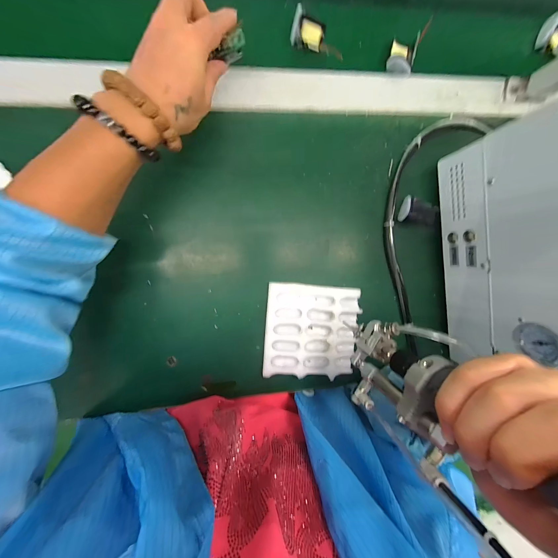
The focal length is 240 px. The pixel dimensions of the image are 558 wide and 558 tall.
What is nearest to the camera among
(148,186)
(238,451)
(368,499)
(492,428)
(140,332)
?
(492,428)

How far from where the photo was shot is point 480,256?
297 millimetres

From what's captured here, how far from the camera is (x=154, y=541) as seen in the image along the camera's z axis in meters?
0.139

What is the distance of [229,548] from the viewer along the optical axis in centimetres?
17.8

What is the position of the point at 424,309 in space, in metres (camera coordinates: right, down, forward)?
(0.233, 0.048, 0.379)

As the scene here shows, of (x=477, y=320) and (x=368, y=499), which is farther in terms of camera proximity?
(x=477, y=320)

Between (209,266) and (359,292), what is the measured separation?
0.699 ft

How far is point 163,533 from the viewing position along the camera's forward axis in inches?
5.73

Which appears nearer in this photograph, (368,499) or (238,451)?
(368,499)

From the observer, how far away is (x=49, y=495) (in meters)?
0.160

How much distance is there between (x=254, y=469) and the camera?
252 millimetres

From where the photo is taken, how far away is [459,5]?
42.3 centimetres

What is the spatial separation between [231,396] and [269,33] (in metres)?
0.540

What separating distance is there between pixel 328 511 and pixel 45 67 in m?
0.759

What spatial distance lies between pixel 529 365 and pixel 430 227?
0.257m

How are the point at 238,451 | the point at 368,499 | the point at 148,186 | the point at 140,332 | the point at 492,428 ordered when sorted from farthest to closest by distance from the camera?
the point at 140,332 → the point at 148,186 → the point at 238,451 → the point at 368,499 → the point at 492,428

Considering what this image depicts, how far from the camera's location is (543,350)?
24.5 centimetres

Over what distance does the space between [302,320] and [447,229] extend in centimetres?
24.6

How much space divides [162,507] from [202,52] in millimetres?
357

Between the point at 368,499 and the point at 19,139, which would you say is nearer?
the point at 368,499

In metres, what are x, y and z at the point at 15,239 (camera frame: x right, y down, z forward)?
(-0.196, -0.029, 0.176)

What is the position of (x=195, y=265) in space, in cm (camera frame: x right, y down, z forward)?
(-11.3, -1.8, 32.2)

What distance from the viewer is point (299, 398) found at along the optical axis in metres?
0.355
